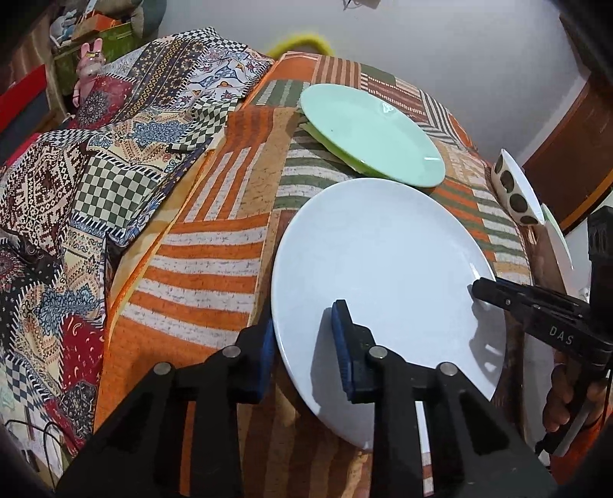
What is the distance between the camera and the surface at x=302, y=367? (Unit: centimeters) 9.8 centimeters
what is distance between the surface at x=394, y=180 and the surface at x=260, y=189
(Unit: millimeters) 113 millimeters
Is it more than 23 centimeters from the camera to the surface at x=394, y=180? no
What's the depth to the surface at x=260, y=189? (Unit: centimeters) 18.7 centimeters
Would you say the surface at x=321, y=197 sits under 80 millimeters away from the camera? no
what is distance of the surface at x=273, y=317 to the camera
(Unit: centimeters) 10.3 centimeters
